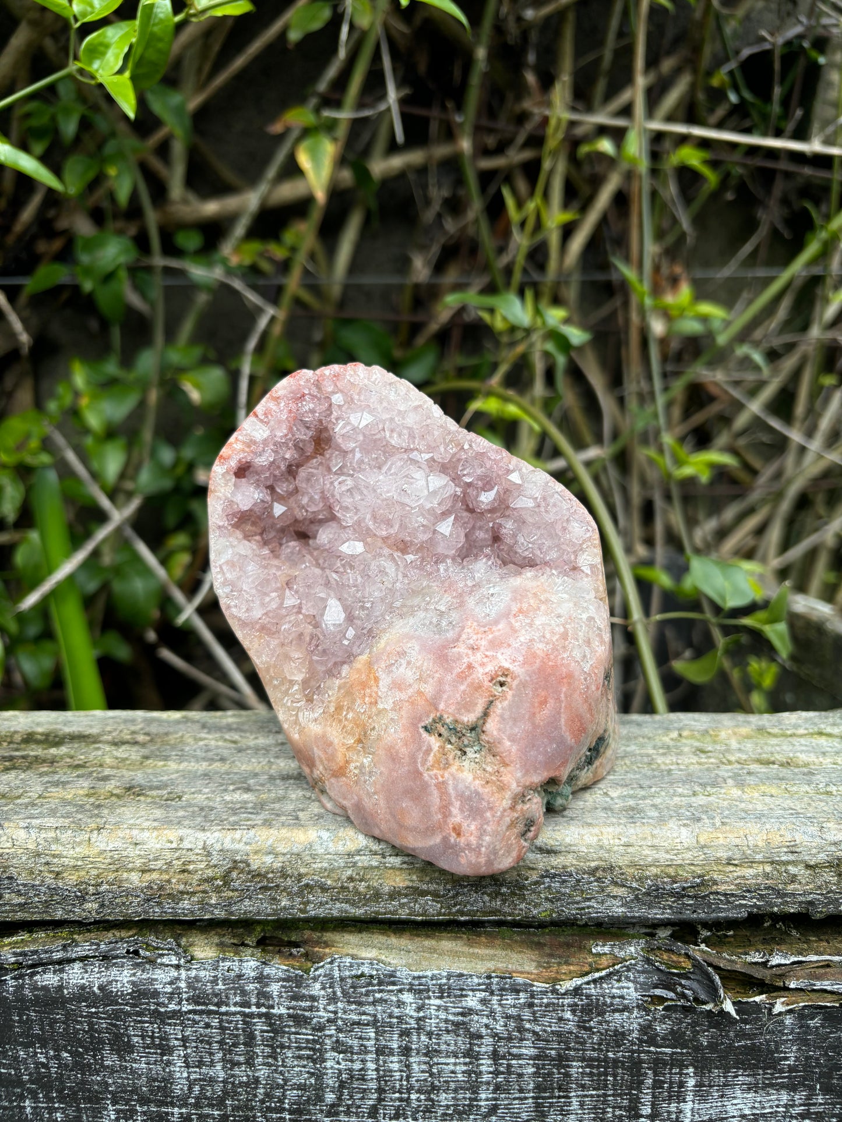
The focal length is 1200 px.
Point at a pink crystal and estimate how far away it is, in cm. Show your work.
Pixel: (415, 616)
Endpoints: (285, 378), (532, 841)
Size in pixels = √((532 - 285)² + (841 - 378)²) = 525 px
True size ≈ 12.2 cm
Distance from the camera = focal length · true size / size in pixels = 1200 · 12.2 / 525 = 27.9 cm
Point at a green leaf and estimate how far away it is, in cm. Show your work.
Pixel: (65, 596)
Endpoints: (41, 468), (88, 708)
Size in pixels = √((88 - 41)² + (708 - 468)²) = 245 px
True size ≈ 7.9 cm
Distance from the camera = focal length · true size / size in pixels = 1200 · 7.9 / 245 = 38.7 cm
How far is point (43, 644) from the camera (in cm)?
41.0
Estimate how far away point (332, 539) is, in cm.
28.5
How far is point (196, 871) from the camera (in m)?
0.270
